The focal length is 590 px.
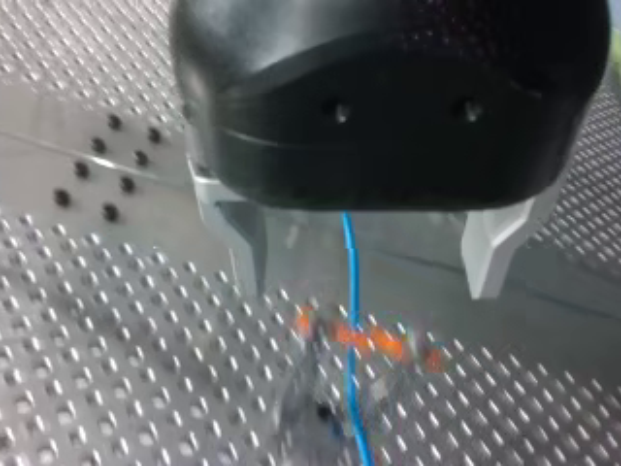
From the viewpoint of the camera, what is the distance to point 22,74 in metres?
0.457

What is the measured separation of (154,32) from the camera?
554mm

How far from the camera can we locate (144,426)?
29.1 cm

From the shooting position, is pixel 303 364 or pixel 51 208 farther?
pixel 51 208

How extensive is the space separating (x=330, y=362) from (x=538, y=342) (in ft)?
0.517

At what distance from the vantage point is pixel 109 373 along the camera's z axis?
1.003 ft

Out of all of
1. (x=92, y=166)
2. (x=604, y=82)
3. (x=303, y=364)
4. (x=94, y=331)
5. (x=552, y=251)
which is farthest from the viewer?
(x=604, y=82)

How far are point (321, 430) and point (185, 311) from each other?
0.340ft

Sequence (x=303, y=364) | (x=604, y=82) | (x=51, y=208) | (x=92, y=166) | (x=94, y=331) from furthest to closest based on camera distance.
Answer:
(x=604, y=82) > (x=92, y=166) > (x=51, y=208) > (x=303, y=364) > (x=94, y=331)

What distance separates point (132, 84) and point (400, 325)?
11.48 inches

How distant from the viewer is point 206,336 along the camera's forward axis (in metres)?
0.337

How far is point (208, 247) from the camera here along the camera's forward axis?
0.386 metres

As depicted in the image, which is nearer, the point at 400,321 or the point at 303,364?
the point at 303,364

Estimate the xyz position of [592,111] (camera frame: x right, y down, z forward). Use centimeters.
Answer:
(33.9, -14.6, 70.9)

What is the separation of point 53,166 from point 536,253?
370 mm

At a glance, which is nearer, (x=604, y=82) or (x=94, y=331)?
(x=94, y=331)

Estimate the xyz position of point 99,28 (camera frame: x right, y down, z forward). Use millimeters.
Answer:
(-186, -181, 533)

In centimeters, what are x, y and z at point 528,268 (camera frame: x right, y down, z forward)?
(17.2, 2.8, 46.1)

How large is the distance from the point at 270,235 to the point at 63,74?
218mm

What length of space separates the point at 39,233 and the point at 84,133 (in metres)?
0.103

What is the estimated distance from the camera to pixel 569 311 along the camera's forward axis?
0.438 metres

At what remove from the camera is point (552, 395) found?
37.6 cm

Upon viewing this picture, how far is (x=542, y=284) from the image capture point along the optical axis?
45.3 centimetres
